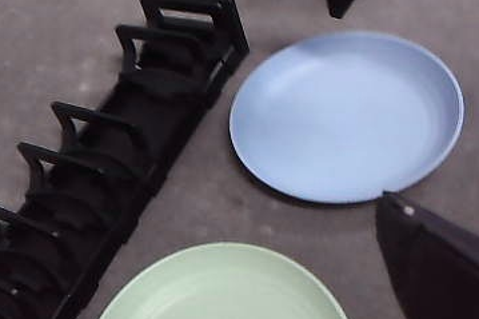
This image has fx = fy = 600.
Query: Ignore everything else; how wide is the blue plate?
(1) 38.3 centimeters
(2) 73.6 centimeters
(3) 19.9 centimeters
Result: 3
